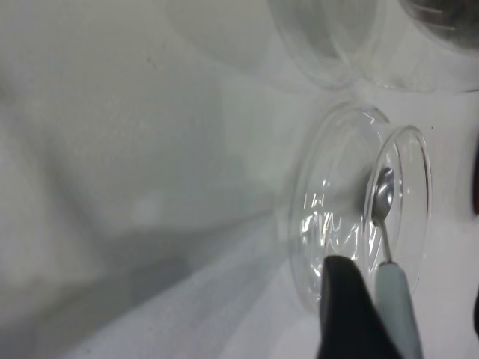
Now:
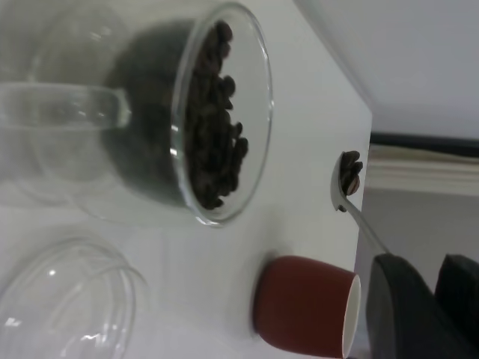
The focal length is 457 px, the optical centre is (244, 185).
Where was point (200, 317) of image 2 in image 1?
[435, 203]
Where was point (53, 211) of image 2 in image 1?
[324, 93]
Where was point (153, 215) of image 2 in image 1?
[396, 90]
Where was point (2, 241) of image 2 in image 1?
[292, 132]
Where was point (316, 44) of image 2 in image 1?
out of view
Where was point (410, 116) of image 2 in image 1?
out of view
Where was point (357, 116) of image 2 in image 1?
out of view
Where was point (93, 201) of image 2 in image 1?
[351, 78]
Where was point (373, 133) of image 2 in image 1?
out of view
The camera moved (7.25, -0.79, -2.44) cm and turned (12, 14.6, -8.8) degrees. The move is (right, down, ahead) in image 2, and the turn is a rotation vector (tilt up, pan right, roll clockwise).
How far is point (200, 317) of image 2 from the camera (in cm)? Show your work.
In image 1: (435, 203)
Lens distortion: small
Without the rotation = (435, 203) rotated by (-12, -14.6, 8.8) degrees = (301, 316)
Parallax in x = 301 - 200 = 101 px
Pixels from centre = 301 - 244 = 57 px
Depth = (focal length · move right - pixels from centre · move ahead) / parallax = (457 · 7.25 - 57 · (-2.44)) / 101 = (3313.25 - (-139.08)) / 101 = 3452.33 / 101 = 34.2 cm
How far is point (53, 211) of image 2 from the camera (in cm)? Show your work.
In image 1: (324, 93)
Lens distortion: small
Without the rotation = (324, 93) rotated by (-12, -14.6, 8.8) degrees = (212, 195)
Parallax in x = 212 - 53 = 159 px
Pixels from centre = 212 - 244 = -32 px
Depth = (focal length · move right - pixels from centre · move ahead) / parallax = (457 · 7.25 - (-32) · (-2.44)) / 159 = (3313.25 - 78.08) / 159 = 3235.17 / 159 = 20.3 cm
